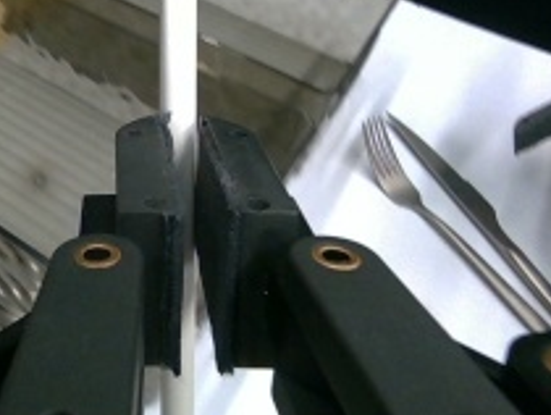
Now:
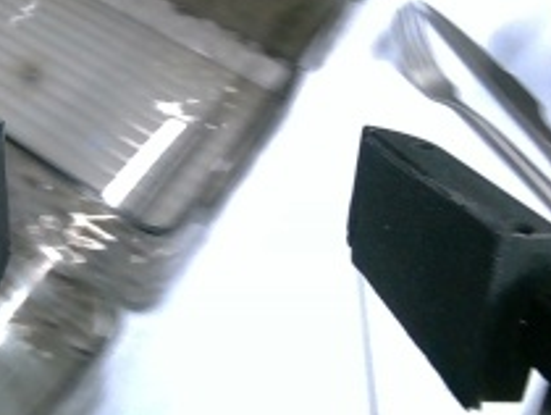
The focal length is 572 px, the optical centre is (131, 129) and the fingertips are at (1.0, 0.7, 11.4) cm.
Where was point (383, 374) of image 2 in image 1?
out of view
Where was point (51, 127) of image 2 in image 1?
[59, 232]
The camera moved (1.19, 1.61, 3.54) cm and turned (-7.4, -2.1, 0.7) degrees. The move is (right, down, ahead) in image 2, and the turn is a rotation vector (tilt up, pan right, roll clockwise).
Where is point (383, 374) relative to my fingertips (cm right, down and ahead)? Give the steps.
In image 1: out of view, so can't triangulate
Estimated depth ≈ 23.7 cm
Right of the camera ≈ 10.6 cm
Down from the camera ≈ 10.3 cm
Offset = (right, down, depth) - fingertips = (10.6, 10.3, 23.7) - (1.0, 0.7, 11.4) = (9.6, 9.6, 12.3) cm
Between the fingers? no
